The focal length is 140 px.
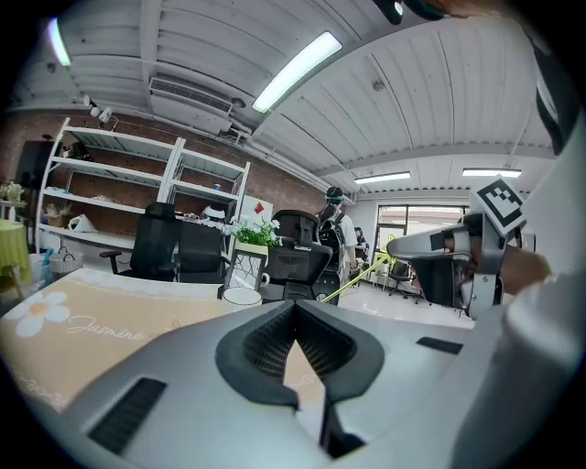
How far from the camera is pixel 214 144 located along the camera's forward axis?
6.592 ft

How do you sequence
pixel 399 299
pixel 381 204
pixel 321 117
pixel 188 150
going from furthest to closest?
1. pixel 381 204
2. pixel 399 299
3. pixel 321 117
4. pixel 188 150

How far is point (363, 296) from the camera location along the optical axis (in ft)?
8.787

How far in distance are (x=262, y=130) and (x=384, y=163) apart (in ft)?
7.578

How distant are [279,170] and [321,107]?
161.9 centimetres

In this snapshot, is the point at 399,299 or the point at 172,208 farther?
the point at 399,299

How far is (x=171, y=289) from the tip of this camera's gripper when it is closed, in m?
0.449

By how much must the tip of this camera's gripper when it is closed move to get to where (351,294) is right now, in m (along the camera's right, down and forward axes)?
(1.248, 1.247, 2.615)

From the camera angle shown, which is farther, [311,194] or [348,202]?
[348,202]

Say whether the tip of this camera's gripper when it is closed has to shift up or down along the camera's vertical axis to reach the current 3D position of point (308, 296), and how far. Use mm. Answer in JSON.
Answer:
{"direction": "down", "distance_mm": 161}

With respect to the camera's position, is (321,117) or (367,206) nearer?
(321,117)

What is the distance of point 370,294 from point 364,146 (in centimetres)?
311.6

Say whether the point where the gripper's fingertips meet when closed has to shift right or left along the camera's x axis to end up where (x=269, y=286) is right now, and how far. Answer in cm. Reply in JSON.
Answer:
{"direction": "left", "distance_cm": 10.1}

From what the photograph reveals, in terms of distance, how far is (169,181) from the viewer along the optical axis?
123.6 cm

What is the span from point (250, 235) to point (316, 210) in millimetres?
3476

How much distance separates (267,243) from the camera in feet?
1.608

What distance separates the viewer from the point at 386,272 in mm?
3285

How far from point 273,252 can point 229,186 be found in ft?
6.913

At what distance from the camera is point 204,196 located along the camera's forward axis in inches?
74.61

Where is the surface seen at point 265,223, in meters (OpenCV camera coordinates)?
(-0.096, -0.041, 0.483)

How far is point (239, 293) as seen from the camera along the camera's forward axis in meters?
0.253

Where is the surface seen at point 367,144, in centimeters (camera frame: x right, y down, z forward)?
(132.7, -161.1, 203.0)

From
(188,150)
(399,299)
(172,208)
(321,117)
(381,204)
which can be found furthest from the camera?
(381,204)

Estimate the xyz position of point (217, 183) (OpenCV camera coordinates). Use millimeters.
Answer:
(-1278, -862, 2093)

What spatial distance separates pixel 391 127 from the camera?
1.501m

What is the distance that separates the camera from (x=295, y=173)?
3.019m

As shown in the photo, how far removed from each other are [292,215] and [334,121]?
203.2 cm
